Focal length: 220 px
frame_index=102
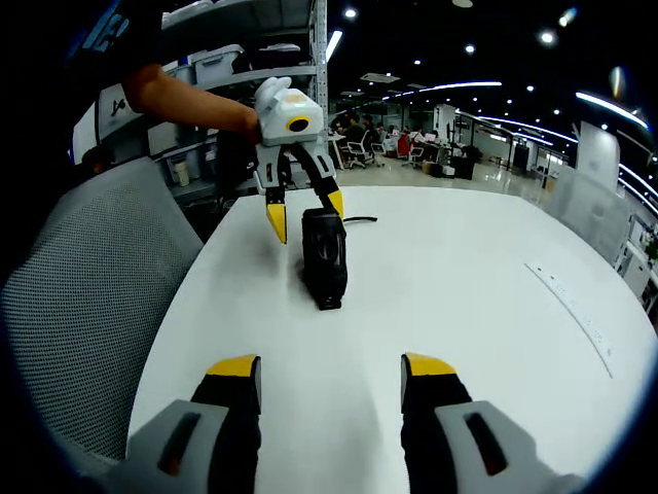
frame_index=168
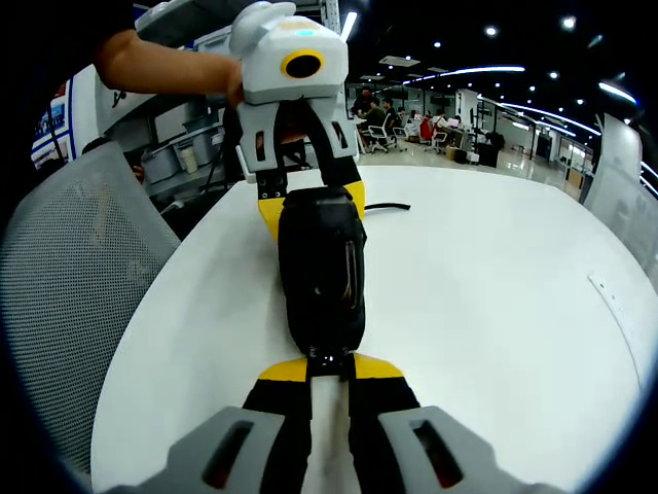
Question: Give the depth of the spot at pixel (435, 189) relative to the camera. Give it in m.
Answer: 0.357 m.

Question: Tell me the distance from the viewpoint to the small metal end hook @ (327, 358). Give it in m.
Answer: Looks like 0.111 m.

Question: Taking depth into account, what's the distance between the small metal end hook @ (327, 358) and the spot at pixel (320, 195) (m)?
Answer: ~0.090 m

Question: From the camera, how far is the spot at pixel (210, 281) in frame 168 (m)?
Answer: Depth: 0.192 m.

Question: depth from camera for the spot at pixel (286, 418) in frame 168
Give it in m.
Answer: Looks like 0.056 m.

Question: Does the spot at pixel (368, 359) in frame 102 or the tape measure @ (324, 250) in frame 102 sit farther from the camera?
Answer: That's the tape measure @ (324, 250) in frame 102.

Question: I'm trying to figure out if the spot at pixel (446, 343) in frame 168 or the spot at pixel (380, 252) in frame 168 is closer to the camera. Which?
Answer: Going with the spot at pixel (446, 343) in frame 168.

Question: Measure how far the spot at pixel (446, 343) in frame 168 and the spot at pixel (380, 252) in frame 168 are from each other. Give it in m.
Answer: Looks like 0.112 m.

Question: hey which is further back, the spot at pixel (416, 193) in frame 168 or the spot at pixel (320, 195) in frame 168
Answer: The spot at pixel (416, 193) in frame 168 is more distant.

